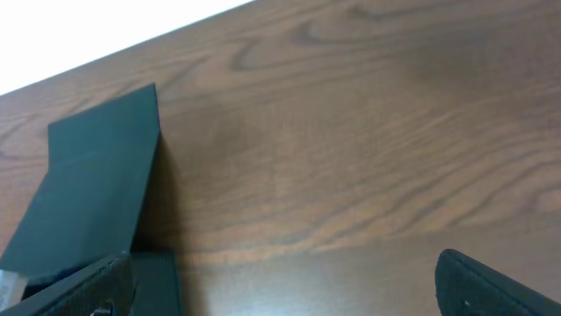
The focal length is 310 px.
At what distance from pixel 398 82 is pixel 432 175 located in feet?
0.373

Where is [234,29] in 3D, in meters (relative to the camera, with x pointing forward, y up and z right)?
(0.442, 0.182, -0.065)

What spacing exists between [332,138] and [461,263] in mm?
292

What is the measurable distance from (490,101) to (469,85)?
2.8 centimetres

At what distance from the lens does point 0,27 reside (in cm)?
44.2

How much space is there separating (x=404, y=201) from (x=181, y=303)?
28.5 centimetres

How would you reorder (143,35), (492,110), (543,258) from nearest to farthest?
(543,258)
(492,110)
(143,35)

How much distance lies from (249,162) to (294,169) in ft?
0.193

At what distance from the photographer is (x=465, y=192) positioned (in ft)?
1.041

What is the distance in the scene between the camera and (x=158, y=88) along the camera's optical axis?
1.493 ft

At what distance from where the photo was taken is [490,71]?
337 mm

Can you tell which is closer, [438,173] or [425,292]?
[425,292]

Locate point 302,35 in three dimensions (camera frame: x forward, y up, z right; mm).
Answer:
(410, 161, 29)

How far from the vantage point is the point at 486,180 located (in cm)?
31.5

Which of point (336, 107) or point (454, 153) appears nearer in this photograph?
point (454, 153)

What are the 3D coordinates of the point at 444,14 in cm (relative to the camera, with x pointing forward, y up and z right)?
(36.5, 16.8, 19.3)

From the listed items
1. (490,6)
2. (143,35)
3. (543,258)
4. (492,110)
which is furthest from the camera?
(143,35)

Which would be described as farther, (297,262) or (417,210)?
(297,262)

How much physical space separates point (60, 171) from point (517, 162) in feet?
1.919

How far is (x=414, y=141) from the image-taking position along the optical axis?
34.2cm

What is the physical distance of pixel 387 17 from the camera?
38.3 cm

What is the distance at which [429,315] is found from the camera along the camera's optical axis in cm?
30.1

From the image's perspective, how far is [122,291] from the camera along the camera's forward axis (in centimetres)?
9.2
